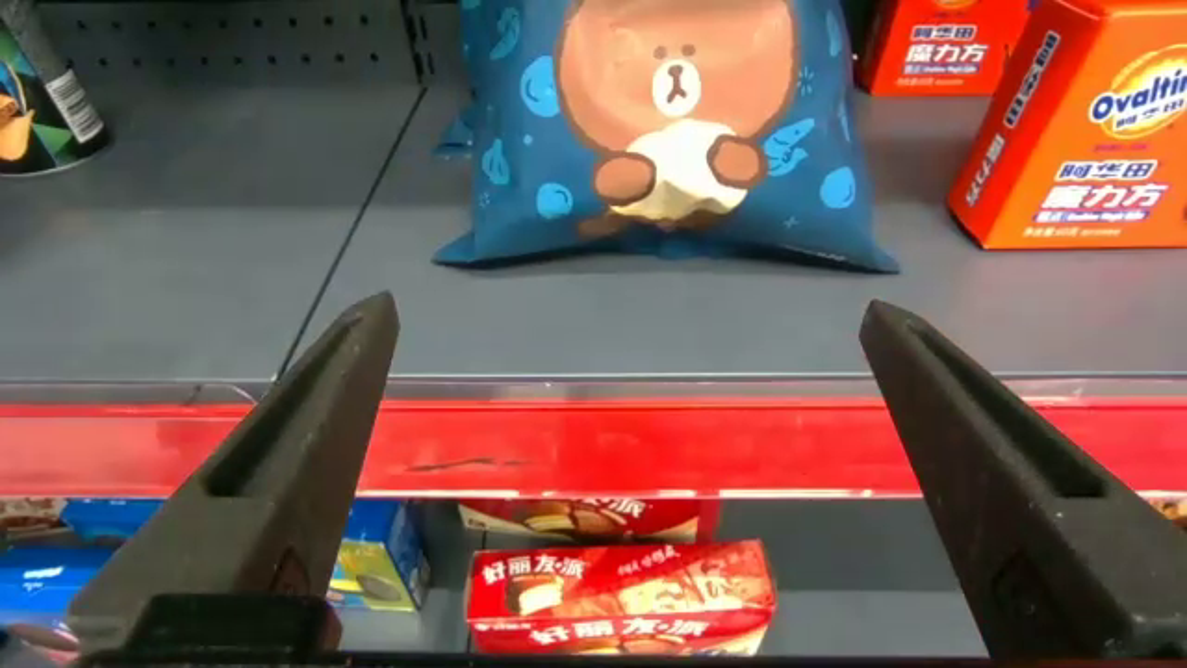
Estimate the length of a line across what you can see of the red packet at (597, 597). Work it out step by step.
Real span ≈ 24.1 cm
Edges: (470, 597), (774, 597)
Span in the image = 774 - 470 = 304 px
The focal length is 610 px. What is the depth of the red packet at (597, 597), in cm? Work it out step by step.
Depth = focal length * real span / span in the image = 610 * 24.1 / 304 = 48.4 cm
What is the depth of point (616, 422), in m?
0.228
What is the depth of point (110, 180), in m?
0.343
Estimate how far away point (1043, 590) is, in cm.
7.3
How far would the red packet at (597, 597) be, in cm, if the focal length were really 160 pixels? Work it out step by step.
Depth = focal length * real span / span in the image = 160 * 24.1 / 304 = 12.7 cm
